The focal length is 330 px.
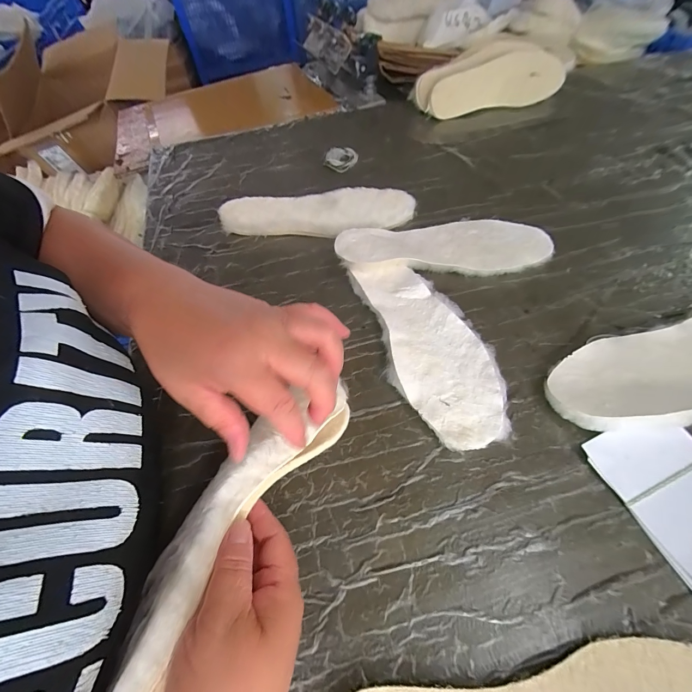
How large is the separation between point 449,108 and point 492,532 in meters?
0.71

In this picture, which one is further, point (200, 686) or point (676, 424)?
point (676, 424)

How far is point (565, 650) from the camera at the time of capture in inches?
8.71

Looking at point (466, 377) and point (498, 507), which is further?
point (466, 377)

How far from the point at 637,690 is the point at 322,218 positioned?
0.52m

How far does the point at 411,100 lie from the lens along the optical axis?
0.70 meters

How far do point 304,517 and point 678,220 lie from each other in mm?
610

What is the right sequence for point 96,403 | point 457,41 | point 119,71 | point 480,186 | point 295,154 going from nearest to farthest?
point 96,403 < point 480,186 < point 295,154 < point 457,41 < point 119,71

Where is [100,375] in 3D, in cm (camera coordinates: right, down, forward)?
(-15.0, 1.8, 20.3)

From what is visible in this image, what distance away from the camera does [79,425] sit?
0.18m

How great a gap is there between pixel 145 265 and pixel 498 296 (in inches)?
14.52

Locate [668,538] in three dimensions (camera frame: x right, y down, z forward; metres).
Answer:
(0.245, 0.146, 0.253)

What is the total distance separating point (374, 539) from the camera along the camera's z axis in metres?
0.27

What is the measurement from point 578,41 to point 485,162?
49.6 centimetres

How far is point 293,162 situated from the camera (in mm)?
599

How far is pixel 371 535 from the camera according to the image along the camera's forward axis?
0.27 metres

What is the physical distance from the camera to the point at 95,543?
168 mm

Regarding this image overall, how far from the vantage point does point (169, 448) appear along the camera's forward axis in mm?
309

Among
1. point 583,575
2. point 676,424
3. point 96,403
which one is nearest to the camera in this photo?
point 96,403

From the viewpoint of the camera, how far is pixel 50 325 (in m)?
0.19

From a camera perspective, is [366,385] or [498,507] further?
[366,385]

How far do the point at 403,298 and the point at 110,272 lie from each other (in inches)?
11.00

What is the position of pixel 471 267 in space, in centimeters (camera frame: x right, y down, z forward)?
(15.6, -9.8, 41.5)
